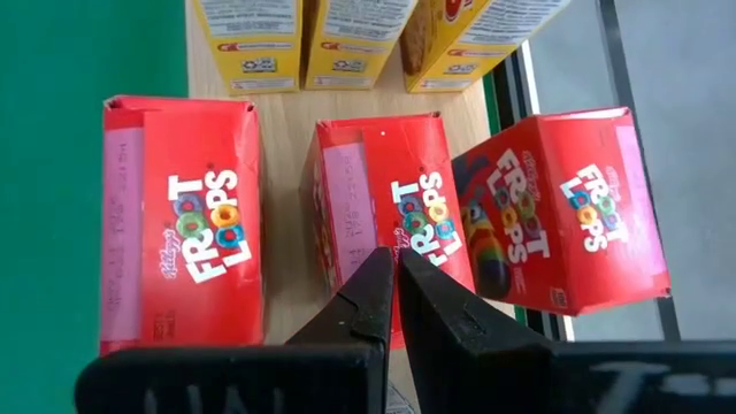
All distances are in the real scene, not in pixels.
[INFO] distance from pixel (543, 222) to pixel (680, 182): 1685 millimeters
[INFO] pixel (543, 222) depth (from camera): 134 millimeters
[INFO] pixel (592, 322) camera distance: 1229 millimeters
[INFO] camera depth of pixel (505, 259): 159 millimeters
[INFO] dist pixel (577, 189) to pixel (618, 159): 20 millimeters
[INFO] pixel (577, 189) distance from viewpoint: 126 millimeters
